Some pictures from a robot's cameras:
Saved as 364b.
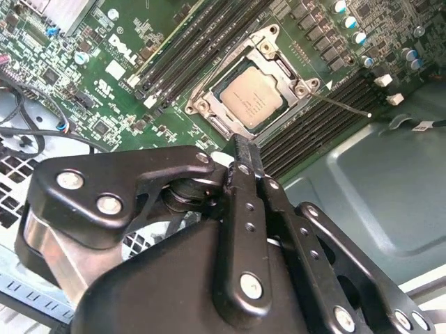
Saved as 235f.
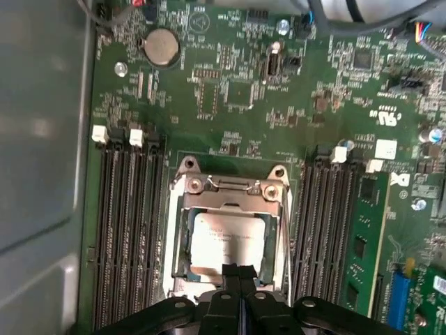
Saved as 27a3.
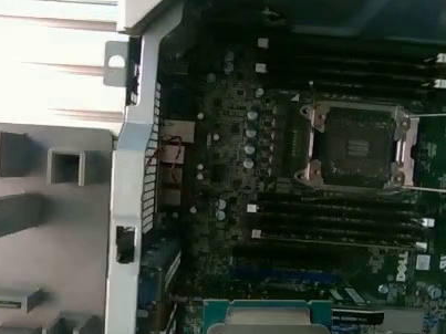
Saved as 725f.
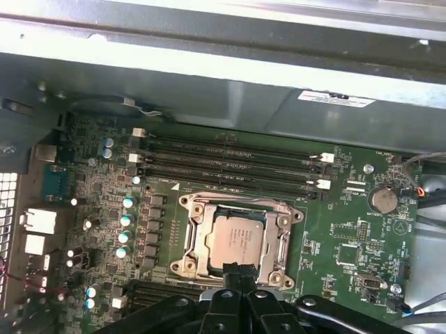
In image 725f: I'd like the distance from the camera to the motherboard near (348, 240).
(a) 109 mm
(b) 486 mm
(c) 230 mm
(c)
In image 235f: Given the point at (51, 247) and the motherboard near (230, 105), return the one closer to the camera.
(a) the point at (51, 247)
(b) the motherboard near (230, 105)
(a)
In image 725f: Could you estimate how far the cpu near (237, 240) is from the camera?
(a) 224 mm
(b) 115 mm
(a)
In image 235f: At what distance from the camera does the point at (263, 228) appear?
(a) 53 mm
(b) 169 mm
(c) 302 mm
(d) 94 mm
(b)
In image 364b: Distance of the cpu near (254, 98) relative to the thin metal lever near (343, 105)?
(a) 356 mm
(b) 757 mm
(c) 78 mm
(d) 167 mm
(c)
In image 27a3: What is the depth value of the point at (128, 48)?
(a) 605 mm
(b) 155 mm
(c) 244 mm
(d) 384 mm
(c)
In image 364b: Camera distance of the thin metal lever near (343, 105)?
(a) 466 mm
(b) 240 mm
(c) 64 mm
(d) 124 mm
(b)
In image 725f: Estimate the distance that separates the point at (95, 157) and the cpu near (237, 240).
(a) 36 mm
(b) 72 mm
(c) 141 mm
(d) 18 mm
(c)
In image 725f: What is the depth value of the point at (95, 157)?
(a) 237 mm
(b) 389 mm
(a)
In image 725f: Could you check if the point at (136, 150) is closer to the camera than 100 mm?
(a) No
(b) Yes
(a)
